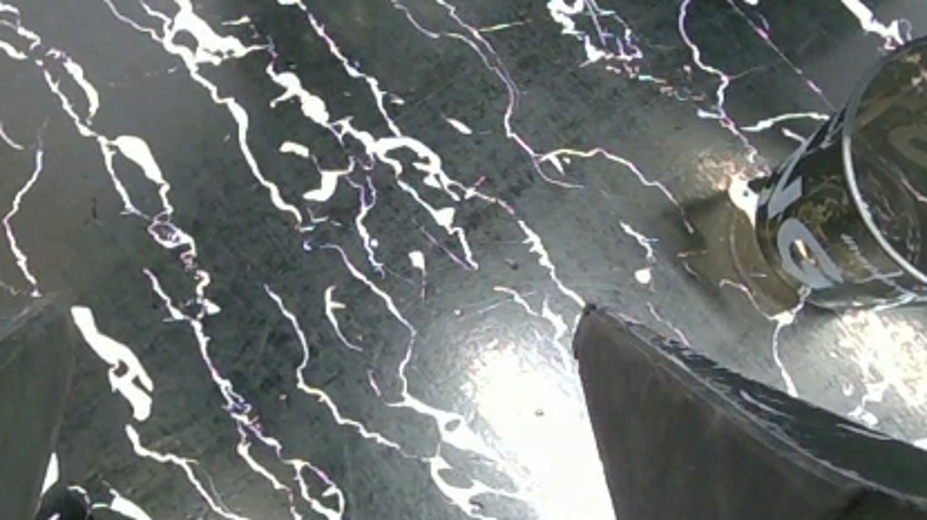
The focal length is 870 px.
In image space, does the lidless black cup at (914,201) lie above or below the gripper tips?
Above.
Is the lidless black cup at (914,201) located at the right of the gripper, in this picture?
yep
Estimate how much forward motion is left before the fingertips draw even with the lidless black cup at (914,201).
Approx. 0.139 m.
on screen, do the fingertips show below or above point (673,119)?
Below.
